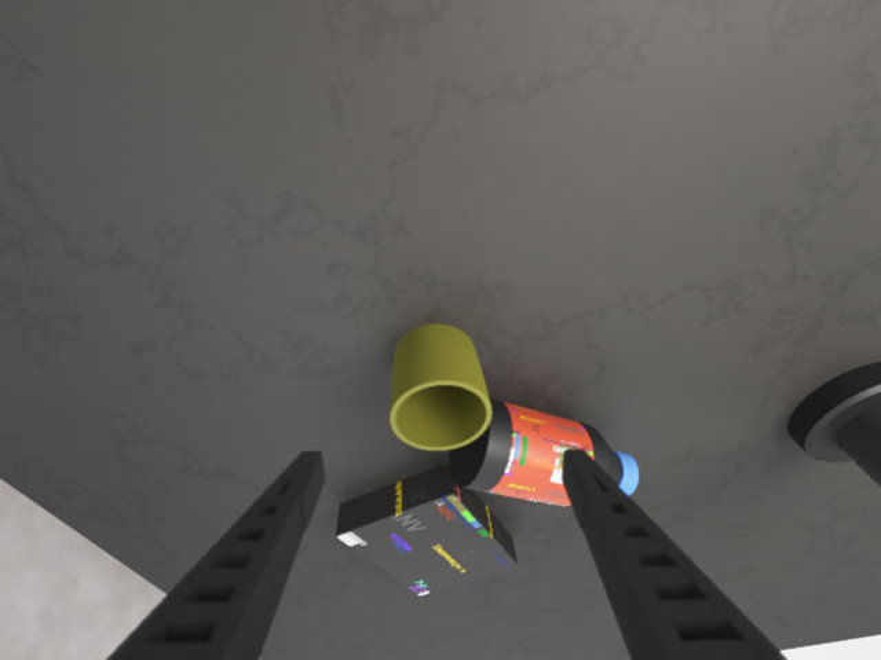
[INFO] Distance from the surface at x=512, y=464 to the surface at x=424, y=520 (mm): 112 mm
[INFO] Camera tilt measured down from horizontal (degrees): 54 deg
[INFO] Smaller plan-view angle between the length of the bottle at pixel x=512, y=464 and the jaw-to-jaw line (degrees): 24 deg
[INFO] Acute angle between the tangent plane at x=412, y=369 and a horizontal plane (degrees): 89 deg
